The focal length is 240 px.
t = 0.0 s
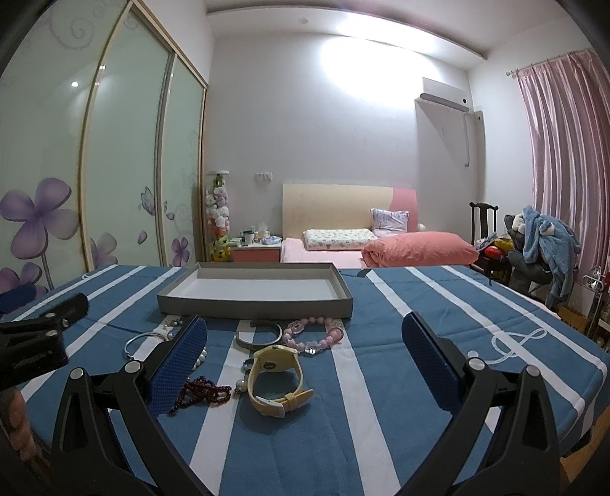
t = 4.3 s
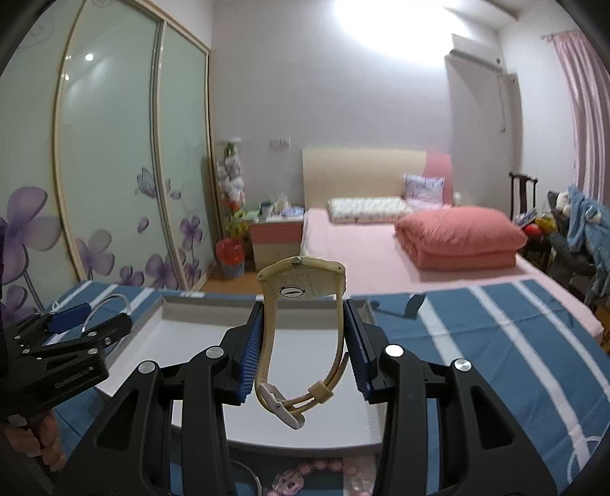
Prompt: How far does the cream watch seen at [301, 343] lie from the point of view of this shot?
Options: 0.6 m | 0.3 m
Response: 0.3 m

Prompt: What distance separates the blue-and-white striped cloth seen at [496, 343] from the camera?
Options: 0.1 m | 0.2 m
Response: 0.2 m

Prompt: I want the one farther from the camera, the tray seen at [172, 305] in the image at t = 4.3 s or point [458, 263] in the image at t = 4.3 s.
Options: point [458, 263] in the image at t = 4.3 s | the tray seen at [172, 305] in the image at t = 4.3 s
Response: point [458, 263] in the image at t = 4.3 s

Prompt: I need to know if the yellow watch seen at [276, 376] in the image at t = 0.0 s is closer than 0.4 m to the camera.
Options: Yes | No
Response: Yes

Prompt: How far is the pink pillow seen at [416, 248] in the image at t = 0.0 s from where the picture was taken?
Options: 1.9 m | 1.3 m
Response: 1.3 m

